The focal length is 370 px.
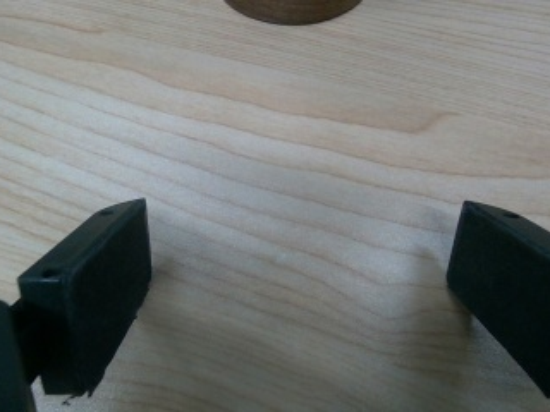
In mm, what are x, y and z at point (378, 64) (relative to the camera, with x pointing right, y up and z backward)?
(38, 52, -139)

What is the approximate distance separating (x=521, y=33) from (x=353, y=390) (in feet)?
0.485

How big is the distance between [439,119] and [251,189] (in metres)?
0.068

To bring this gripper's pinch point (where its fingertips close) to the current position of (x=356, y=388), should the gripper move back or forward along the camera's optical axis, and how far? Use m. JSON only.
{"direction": "back", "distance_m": 0.024}

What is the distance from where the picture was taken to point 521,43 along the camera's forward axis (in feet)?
0.477

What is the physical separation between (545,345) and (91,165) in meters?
0.122

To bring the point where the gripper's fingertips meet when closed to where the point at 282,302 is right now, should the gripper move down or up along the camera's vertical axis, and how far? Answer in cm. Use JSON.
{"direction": "down", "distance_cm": 1.9}

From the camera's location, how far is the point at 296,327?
0.095 meters

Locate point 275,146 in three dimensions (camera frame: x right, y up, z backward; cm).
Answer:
(0.0, 1.9, -12.1)

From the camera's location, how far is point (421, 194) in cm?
11.4

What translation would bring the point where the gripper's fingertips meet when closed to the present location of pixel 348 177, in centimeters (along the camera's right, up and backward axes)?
(1.7, 1.5, -0.3)

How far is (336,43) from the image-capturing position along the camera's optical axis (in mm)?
144

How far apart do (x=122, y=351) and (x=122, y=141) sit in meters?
0.066

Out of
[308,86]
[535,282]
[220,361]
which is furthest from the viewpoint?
[308,86]

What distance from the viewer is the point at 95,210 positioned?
0.109 metres

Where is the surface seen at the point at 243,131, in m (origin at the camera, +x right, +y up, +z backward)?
(-0.011, 0.025, -0.124)

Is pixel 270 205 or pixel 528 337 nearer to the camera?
pixel 528 337

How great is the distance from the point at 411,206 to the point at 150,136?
85mm

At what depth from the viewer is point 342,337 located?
9.4 cm

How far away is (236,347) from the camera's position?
9.3 centimetres

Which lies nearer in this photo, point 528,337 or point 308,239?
point 528,337

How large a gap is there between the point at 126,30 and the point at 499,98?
0.466ft

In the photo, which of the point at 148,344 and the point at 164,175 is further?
the point at 164,175

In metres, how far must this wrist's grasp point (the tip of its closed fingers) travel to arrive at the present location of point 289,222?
0.004

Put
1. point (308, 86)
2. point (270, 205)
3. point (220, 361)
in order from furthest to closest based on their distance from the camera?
point (308, 86) > point (270, 205) > point (220, 361)

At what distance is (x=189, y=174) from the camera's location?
0.115 meters

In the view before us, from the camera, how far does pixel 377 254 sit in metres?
0.105
